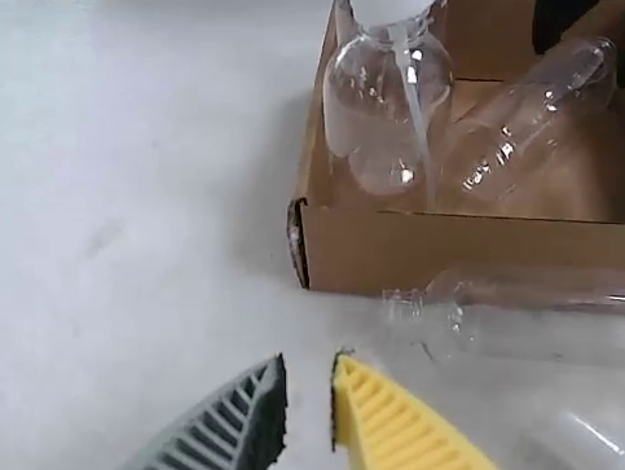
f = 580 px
Measured from the camera, the surface at (408, 356) is 24.5 centimetres away.
Between the surface at (607, 249) and the surface at (255, 282), the greater distance from the camera belongs to the surface at (255, 282).
The camera depth at the surface at (300, 363) is 24.7 centimetres.
The distance from the camera to the surface at (311, 258) is 25.3 centimetres.
The camera is separated from the surface at (607, 297) by 23.3 centimetres.
